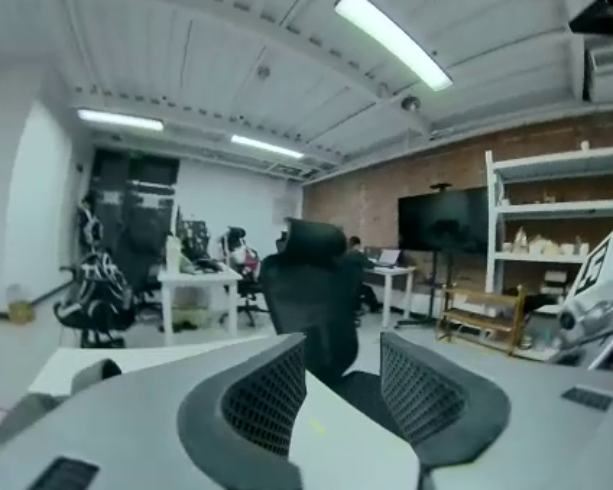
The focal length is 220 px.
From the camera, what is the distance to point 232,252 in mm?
2805

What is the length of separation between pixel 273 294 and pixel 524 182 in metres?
2.646

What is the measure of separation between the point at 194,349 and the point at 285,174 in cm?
519.9

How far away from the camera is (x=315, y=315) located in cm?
84.6

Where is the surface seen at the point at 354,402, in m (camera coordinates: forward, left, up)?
(0.765, -0.172, -0.637)

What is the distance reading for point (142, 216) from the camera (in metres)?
4.174

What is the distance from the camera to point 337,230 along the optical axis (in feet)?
3.236

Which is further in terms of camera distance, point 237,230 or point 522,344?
point 237,230

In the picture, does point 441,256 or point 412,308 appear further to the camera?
point 412,308

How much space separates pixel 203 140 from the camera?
12.440 feet

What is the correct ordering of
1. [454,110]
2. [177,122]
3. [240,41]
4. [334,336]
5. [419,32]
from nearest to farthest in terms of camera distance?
[334,336]
[419,32]
[240,41]
[454,110]
[177,122]

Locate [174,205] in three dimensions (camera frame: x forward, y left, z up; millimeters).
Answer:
(4491, 2911, 805)

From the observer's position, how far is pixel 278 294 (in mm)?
743

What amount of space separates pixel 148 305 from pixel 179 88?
2.838m

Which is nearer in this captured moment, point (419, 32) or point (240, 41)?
point (419, 32)

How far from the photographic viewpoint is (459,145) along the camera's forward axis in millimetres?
2364

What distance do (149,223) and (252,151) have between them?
2.652 metres

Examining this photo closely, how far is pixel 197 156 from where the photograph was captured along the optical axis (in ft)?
14.084

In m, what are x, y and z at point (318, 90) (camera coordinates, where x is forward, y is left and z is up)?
(2.365, -0.098, 1.938)

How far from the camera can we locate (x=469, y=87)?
169.4cm

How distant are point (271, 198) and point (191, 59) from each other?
379.1 centimetres

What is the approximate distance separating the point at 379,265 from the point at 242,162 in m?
3.829

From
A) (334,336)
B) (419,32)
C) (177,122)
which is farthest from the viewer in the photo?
(177,122)
